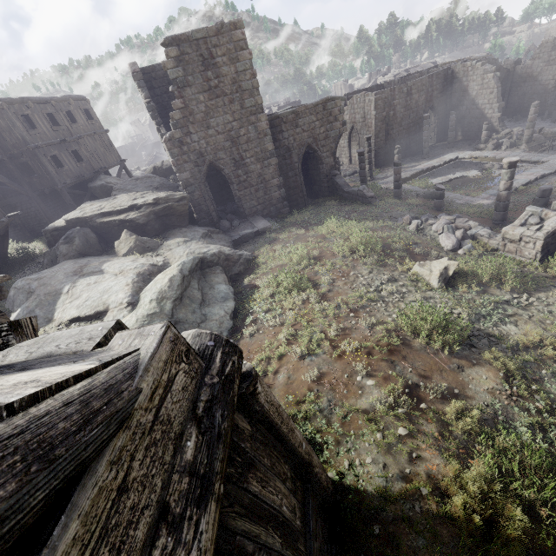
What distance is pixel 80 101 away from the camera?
24.6 m

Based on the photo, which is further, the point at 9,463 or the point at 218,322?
the point at 218,322

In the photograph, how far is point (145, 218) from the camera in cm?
1463

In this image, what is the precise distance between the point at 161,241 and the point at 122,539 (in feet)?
46.8

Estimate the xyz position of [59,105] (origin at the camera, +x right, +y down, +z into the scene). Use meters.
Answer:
(-17.60, -13.89, 22.39)

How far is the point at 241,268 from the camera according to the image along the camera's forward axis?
12922 mm

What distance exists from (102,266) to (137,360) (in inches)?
476

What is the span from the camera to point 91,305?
934cm

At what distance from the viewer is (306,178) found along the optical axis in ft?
76.8

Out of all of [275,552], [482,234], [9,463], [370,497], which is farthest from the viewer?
[482,234]

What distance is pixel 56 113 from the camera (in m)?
21.9

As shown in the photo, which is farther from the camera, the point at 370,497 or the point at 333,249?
the point at 333,249

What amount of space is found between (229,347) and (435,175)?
27947 mm

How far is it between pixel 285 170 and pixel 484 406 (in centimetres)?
1731

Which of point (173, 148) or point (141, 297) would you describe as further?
point (173, 148)

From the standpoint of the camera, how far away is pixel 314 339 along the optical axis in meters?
7.46

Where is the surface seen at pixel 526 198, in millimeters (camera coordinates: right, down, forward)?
(14745, -4709, 16469)

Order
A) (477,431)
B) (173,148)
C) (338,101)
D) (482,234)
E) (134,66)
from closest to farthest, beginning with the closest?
(477,431) → (482,234) → (173,148) → (134,66) → (338,101)

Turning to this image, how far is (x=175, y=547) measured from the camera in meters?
1.13

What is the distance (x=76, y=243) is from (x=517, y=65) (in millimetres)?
46454

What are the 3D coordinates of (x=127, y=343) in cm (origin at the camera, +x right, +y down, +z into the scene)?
(-87, 38, 161)

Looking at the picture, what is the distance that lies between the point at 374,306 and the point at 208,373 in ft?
24.4

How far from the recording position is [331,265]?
11000 mm
